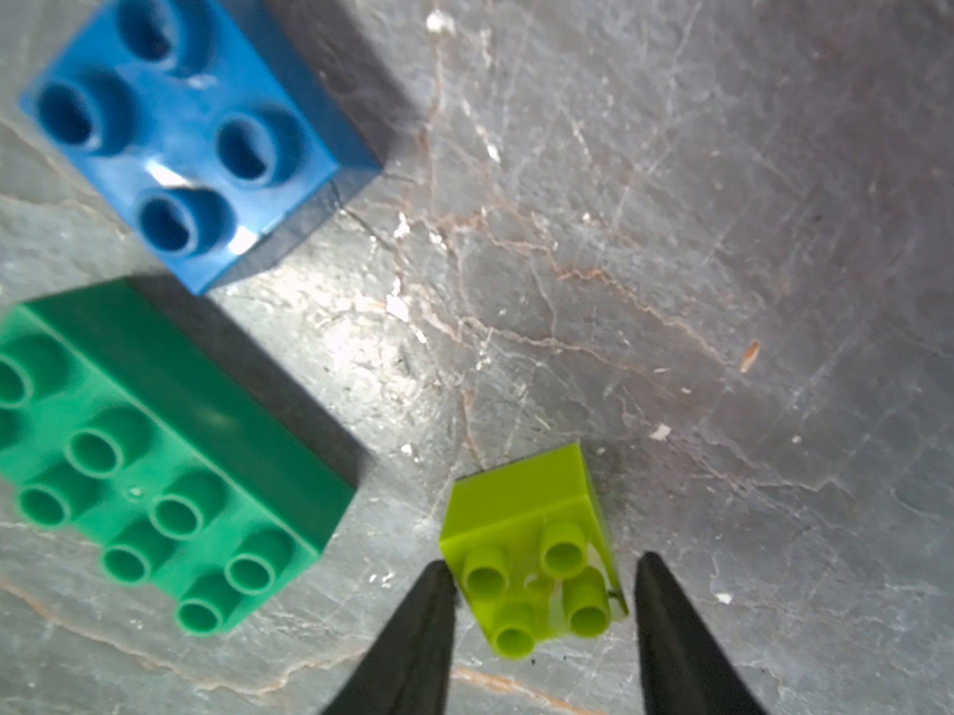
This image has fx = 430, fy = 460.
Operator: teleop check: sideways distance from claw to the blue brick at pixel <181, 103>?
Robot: 5.1 cm to the left
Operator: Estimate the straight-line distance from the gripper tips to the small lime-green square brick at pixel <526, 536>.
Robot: Roughly 1.8 cm
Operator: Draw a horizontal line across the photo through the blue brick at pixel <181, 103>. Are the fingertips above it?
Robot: No
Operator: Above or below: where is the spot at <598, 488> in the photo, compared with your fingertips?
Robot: Above
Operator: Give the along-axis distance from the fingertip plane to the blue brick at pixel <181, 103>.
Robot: Roughly 0.5 cm
